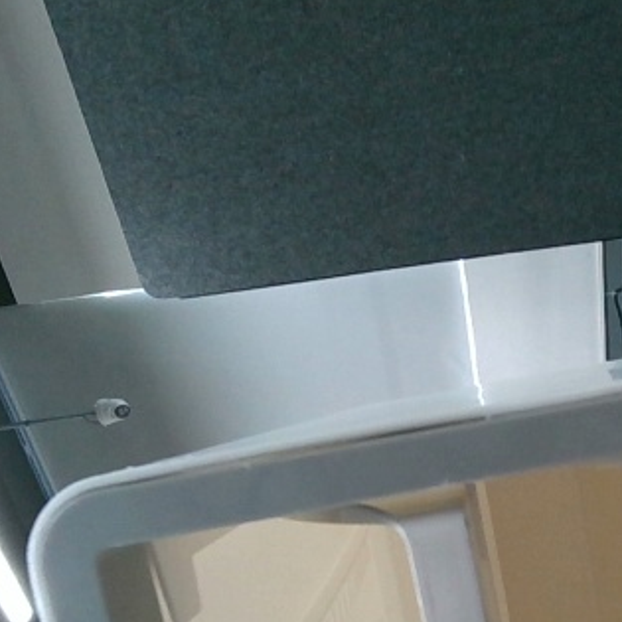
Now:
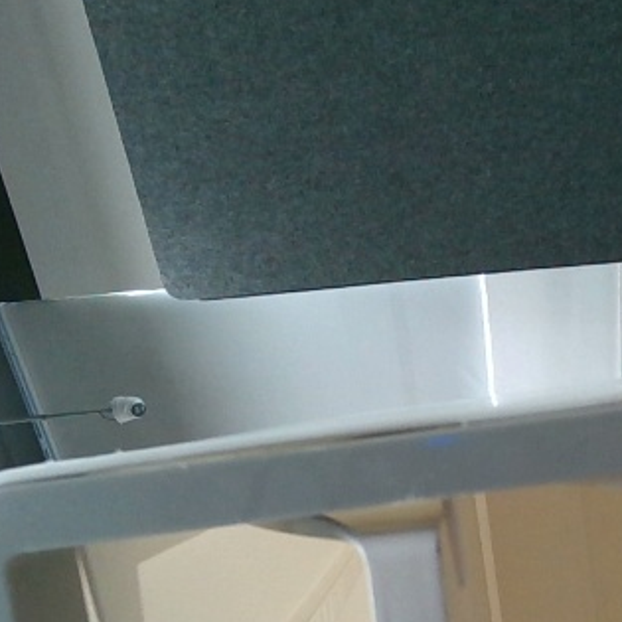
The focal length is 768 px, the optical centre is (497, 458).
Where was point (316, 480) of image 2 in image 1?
[364, 473]
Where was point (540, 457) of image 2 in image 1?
[555, 443]
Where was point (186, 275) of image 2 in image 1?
[164, 274]
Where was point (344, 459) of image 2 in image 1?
[387, 453]
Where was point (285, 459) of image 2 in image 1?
[336, 455]
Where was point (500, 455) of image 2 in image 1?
[521, 443]
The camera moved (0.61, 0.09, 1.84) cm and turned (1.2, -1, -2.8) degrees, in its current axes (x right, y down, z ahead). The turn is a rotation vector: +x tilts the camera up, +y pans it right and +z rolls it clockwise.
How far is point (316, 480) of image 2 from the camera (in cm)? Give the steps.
Match in image 1: (364, 473)
Lens distortion: small
With the camera's turn undone = (364, 473) rotated by (-1.2, 1, 2.8) degrees = (377, 483)
Disparity in x = 377 − 316 = 61 px
Pixels from centre = 377 − 497 = -120 px
Depth = (focal length × move right − pixels from centre × move ahead) ÷ disparity = (768 × 0.61 − (-120) × 1.84) ÷ 61 = (468.48 − (-220.8)) ÷ 61 = 689.28 ÷ 61 = 11.3 cm
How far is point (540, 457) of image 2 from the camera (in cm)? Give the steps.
Match in image 1: (555, 443)
Lens distortion: small
With the camera's turn undone = (555, 443) rotated by (-1.2, 1, 2.8) degrees = (569, 462)
Disparity in x = 569 − 540 = 29 px
Pixels from centre = 569 − 497 = 72 px
Depth = (focal length × move right − pixels from centre × move ahead) ÷ disparity = (768 × 0.61 − 72 × 1.84) ÷ 29 = (468.48 − 132.48) ÷ 29 = 336 ÷ 29 = 11.6 cm
